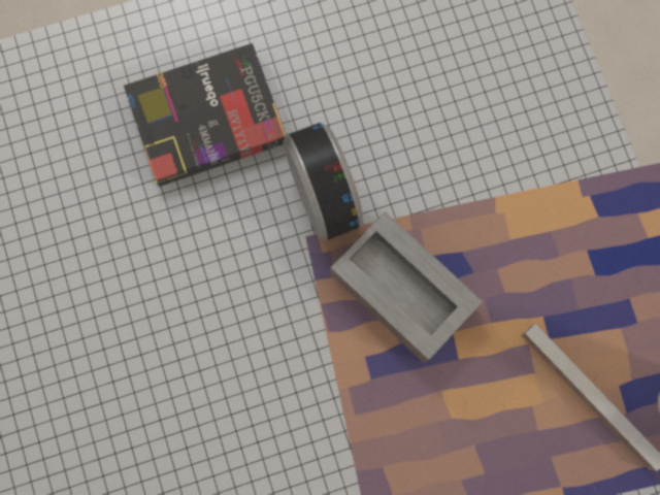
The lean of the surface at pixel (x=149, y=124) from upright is 90 degrees.
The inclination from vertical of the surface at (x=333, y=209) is 45 degrees.
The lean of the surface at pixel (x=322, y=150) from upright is 74 degrees.
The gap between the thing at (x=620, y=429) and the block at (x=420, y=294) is 4.1 cm.
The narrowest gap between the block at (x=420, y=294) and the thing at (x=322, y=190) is 0.5 cm.
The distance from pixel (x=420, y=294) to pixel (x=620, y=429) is 18.0 cm.
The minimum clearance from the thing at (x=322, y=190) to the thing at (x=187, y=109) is 1.4 cm.
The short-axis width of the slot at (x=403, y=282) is 3.0 cm.
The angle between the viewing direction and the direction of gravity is 11 degrees.
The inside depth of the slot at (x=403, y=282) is 1.9 cm.
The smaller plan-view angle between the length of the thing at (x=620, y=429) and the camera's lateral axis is 47 degrees.
